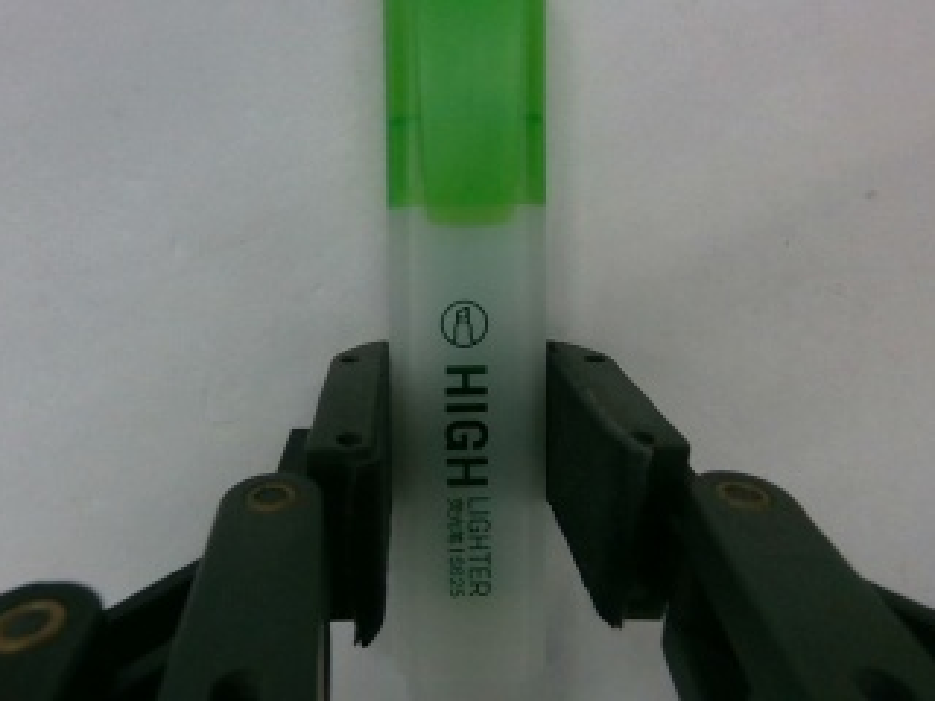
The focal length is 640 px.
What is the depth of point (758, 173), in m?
0.11
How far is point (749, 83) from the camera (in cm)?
11.2
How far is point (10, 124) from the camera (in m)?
0.12
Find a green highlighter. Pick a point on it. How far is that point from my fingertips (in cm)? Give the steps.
Where the fingertips would meet: at (469, 392), depth ≈ 11.4 cm
Green highlighter: at (463, 45), depth ≈ 8.4 cm
Ahead = object depth - fingertip depth = 8.4 - 11.4 = -3.0 cm
Right of the fingertips ≈ -0.3 cm
Down from the fingertips ≈ -4.8 cm
Total distance = sqrt(ahead^2 + right^2 + down^2) = sqrt((-3.0)^2 + (-0.3)^2 + (-4.8)^2) = 5.7 cm
